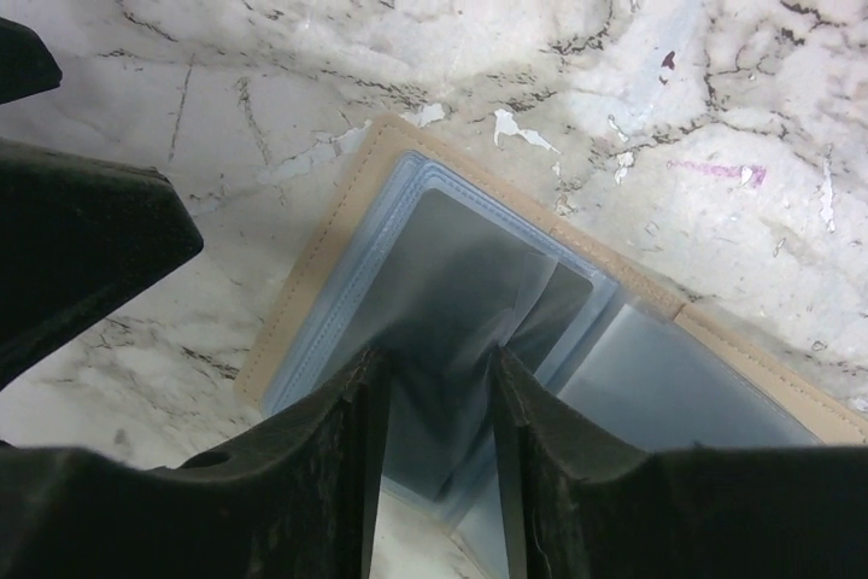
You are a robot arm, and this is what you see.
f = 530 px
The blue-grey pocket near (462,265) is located 0.028m from the end effector's fingertips.
